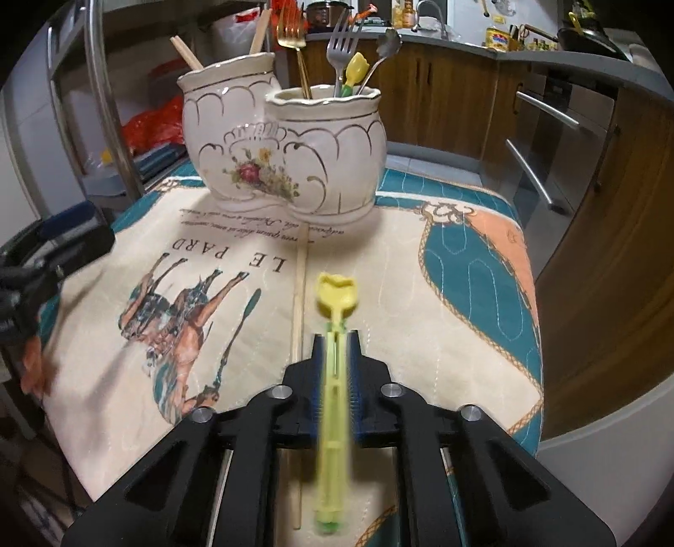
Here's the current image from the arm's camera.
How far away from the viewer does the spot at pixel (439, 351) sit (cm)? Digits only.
13
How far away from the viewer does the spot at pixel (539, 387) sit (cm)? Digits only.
10
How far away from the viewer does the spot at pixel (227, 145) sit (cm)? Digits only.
16
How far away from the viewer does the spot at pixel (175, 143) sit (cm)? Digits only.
43
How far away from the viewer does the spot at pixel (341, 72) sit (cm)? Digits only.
16
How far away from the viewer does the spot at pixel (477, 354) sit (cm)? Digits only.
12
